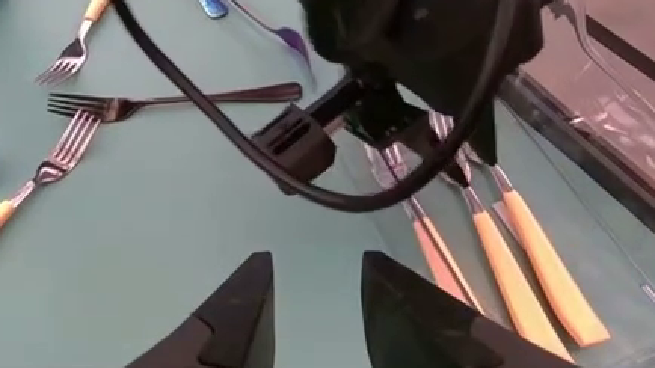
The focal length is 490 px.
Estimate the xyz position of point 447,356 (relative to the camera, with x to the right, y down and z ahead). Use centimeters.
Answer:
(1.6, 2.3, 6.6)

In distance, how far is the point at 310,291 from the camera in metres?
0.33

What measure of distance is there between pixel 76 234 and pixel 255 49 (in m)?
0.23

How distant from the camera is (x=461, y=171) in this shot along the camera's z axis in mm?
387

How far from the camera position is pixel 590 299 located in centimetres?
34.3

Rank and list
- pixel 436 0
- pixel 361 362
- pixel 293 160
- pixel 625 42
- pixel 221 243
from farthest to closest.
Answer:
pixel 625 42 → pixel 221 243 → pixel 361 362 → pixel 293 160 → pixel 436 0

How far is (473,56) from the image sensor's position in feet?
0.67

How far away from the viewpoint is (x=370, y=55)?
0.23m

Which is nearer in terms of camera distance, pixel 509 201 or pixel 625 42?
pixel 509 201

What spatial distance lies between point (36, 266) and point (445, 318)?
0.33 meters

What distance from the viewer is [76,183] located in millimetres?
358

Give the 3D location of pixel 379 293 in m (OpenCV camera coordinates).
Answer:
(0.009, 0.020, 0.091)

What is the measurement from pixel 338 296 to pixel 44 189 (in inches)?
9.32

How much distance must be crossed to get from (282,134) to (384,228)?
15.0 cm

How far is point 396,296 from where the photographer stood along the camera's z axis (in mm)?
84

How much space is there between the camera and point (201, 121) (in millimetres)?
400

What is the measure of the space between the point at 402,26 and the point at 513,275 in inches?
7.83

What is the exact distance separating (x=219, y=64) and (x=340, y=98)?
231mm

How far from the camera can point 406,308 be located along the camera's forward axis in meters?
0.08

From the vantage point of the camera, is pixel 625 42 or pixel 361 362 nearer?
pixel 361 362

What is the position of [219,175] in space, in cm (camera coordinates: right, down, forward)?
(-8.4, -0.6, 37.3)

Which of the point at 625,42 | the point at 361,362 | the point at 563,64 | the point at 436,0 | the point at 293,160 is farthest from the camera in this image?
the point at 625,42

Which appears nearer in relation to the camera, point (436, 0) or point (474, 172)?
point (436, 0)
